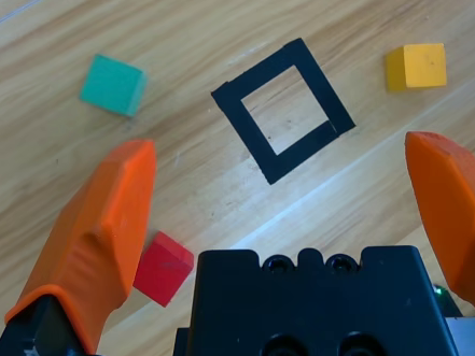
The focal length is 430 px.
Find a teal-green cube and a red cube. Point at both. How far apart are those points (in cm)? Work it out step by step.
Teal-green cube: pixel (113, 86), depth ≈ 34.4 cm
Red cube: pixel (166, 264), depth ≈ 34.4 cm
Difference across the image ≈ 15.1 cm
Depth difference = 34.4 − 34.4 = 0.0 cm
Total distance = √(difference across the image² + depth difference²) = √(15.1² + 0.0²) = 15.1 cm
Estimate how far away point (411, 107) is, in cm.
42.1
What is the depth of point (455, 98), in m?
0.428
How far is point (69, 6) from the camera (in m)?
0.380
